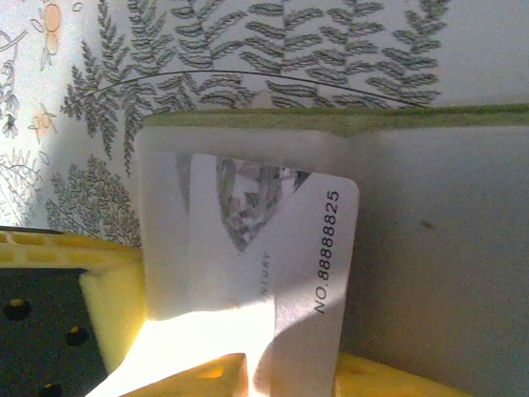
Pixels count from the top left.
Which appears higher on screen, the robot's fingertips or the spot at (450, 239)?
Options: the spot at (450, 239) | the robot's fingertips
the spot at (450, 239)
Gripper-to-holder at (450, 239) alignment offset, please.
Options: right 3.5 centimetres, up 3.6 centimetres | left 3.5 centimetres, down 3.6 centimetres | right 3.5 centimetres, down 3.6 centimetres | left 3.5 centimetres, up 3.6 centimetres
right 3.5 centimetres, up 3.6 centimetres
